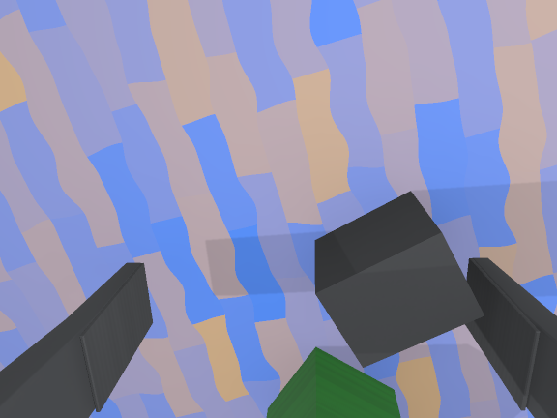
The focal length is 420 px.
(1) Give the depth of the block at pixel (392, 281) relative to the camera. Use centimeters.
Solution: Around 9.4 centimeters.
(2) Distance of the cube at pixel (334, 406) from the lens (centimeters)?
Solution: 11.8 centimeters, roughly.
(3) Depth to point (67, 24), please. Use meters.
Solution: Maybe 0.111 meters.
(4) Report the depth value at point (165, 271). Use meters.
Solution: Depth: 0.133 meters.
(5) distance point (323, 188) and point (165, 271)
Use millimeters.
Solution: It's about 57 millimeters.
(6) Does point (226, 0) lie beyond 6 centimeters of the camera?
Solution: Yes
